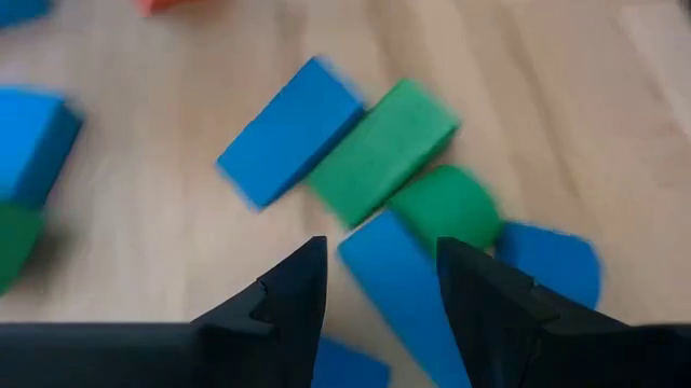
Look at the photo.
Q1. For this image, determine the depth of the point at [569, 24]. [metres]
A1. Approx. 0.19 m.

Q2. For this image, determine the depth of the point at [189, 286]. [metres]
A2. Approx. 0.13 m.

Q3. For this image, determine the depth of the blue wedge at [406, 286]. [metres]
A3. Approx. 0.12 m.

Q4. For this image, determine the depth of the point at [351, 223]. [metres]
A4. Approx. 0.14 m.

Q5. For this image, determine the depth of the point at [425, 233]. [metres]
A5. Approx. 0.12 m.

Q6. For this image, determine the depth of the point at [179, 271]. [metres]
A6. Approx. 0.13 m.

